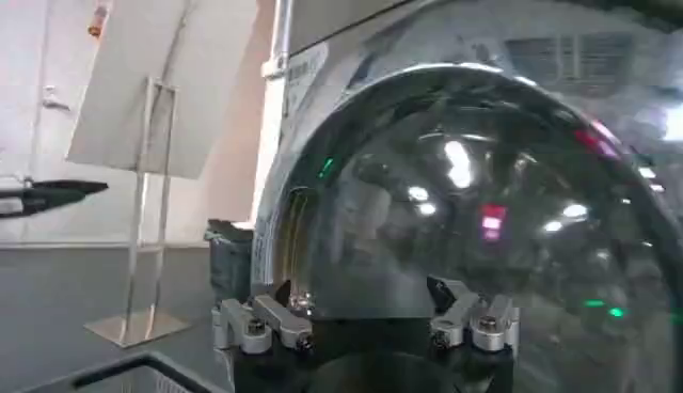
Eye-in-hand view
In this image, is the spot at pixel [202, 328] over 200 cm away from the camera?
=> No.
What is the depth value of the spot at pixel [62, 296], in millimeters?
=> 1812 mm.
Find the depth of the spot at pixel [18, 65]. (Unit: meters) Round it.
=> 2.68 m.
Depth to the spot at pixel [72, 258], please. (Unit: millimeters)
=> 2570 mm.
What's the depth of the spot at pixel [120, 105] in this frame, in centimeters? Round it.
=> 143 cm.
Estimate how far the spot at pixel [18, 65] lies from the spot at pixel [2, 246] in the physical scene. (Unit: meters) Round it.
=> 1.37 m.
